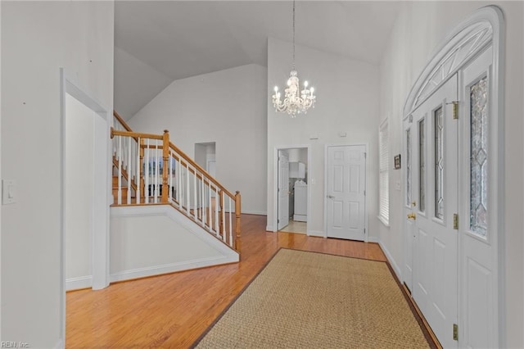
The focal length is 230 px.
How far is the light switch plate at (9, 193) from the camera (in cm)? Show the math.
Edges: (8, 179), (8, 204)
Physical span: about 14.1 cm
Span in the image = 204 - 179 = 25 px
Depth = focal length * physical span / span in the image = 230 * 14.1 / 25 = 129.7 cm
